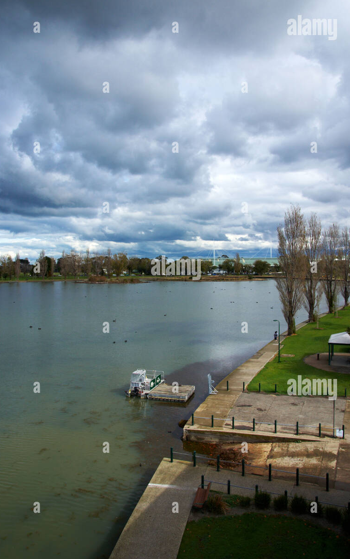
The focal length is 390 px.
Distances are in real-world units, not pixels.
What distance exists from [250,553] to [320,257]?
58.4 m

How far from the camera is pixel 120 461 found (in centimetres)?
1868

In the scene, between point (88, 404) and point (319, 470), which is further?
point (88, 404)

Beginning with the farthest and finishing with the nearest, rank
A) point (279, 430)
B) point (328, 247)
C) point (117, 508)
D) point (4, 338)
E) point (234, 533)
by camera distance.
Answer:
point (328, 247)
point (4, 338)
point (279, 430)
point (117, 508)
point (234, 533)

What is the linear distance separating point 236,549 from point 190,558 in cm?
133

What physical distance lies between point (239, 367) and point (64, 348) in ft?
71.0

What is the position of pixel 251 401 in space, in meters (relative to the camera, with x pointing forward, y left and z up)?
(23.55, -4.72, -7.54)

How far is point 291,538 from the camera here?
1109 cm

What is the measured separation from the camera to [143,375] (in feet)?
95.5

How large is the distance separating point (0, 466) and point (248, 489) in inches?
478

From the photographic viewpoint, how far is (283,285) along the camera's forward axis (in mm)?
46967

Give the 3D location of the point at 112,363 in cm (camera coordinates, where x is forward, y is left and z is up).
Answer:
(3747, 605, -818)

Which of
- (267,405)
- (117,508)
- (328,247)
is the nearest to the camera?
(117,508)

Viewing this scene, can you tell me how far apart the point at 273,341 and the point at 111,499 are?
107ft

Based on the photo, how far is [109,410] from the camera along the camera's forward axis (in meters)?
25.5

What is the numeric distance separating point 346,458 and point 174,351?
2643cm

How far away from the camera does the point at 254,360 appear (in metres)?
34.8

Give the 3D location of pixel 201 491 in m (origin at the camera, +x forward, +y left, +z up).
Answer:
(13.59, -0.95, -7.59)

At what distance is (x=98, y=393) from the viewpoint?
2867 centimetres

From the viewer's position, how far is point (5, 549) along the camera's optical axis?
12.9 meters

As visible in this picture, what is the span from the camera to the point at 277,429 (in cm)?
1926

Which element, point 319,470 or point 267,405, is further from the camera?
point 267,405

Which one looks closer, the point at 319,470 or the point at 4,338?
the point at 319,470
